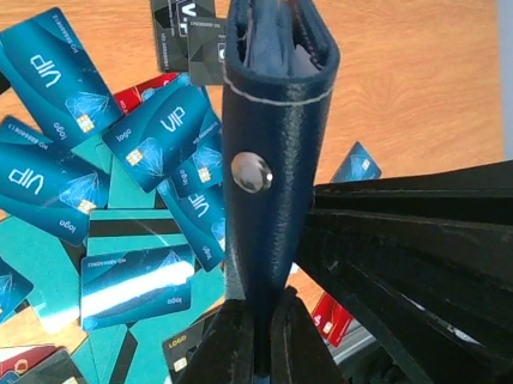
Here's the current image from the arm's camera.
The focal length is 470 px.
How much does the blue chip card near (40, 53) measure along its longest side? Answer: 3.3 inches
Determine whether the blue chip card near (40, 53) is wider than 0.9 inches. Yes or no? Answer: yes
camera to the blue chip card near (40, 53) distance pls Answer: 12.1 inches
